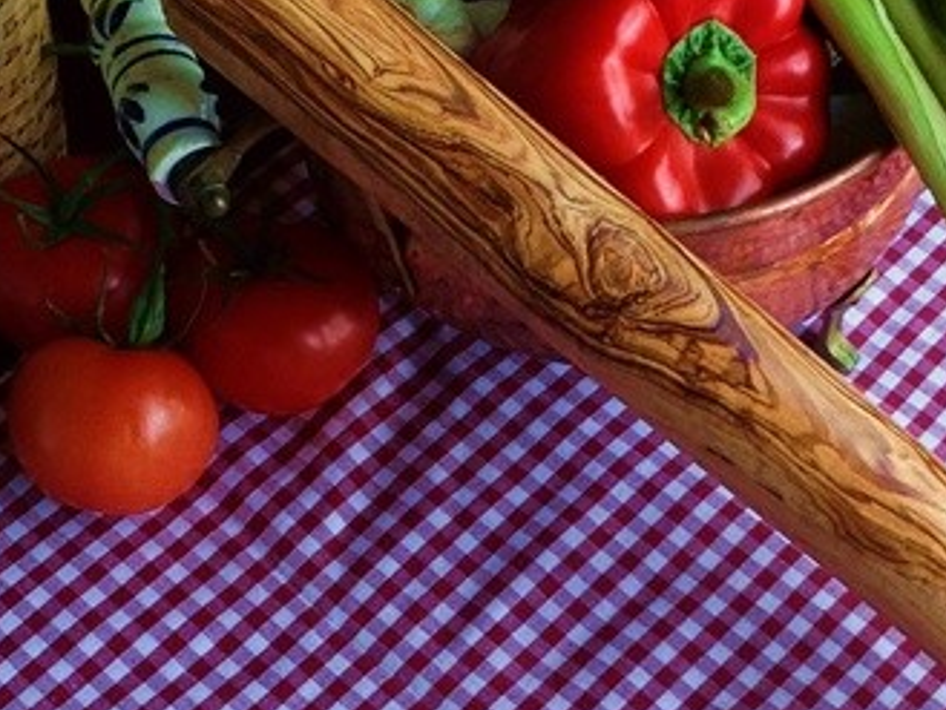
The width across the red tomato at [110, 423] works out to 53 millimetres.
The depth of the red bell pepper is 898 millimetres.
